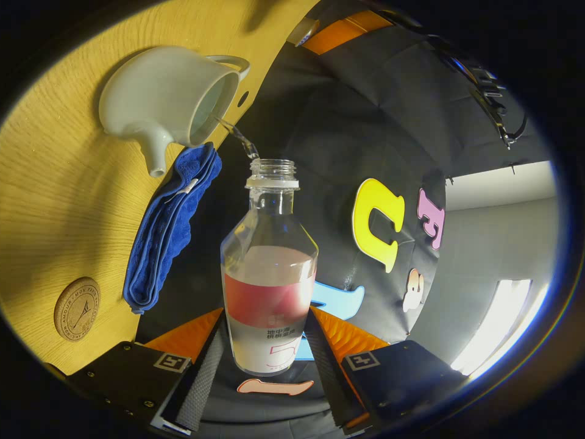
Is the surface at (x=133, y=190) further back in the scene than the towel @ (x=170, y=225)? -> no
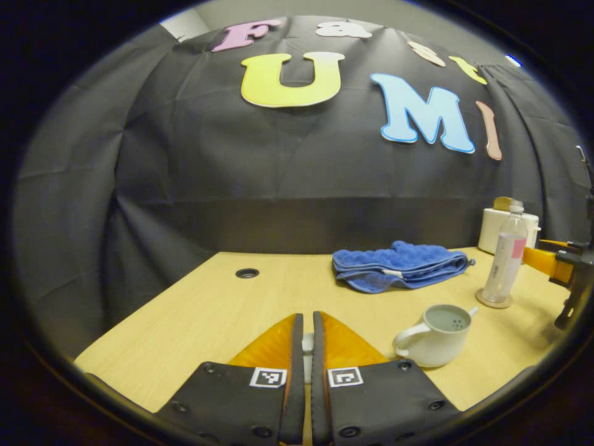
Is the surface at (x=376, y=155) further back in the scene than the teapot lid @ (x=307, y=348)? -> yes
